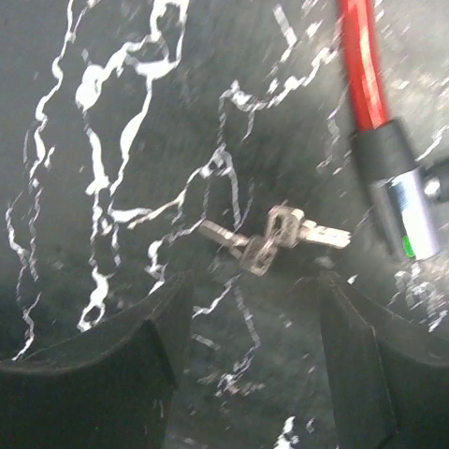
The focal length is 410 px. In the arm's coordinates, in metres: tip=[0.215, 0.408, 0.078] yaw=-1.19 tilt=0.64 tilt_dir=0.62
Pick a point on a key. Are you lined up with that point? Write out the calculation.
Key: pixel (292, 229)
Where the gripper would land, going straight down: (275, 238)
Offset right in the picture ≈ 0.008 m
Offset up in the picture ≈ 0.006 m
Picture right, in the arm's axes = (cos(yaw), sin(yaw)) = (cos(-1.19), sin(-1.19)) = (0.372, -0.928)
Picture up, in the arm's axes = (-sin(yaw), cos(yaw)) = (0.928, 0.372)
Move = offset right × picture right + offset up × picture up = 0.008 × (0.372, -0.928) + 0.006 × (0.928, 0.372) = (0.009, -0.005) m
Goal = tip + move = (0.215, 0.408) + (0.009, -0.005) = (0.224, 0.403) m
Distance to move = √(0.009² + (-0.005)²) = 0.010 m
Lined up (within 0.02 m)? 0.010 < 0.02, so yes
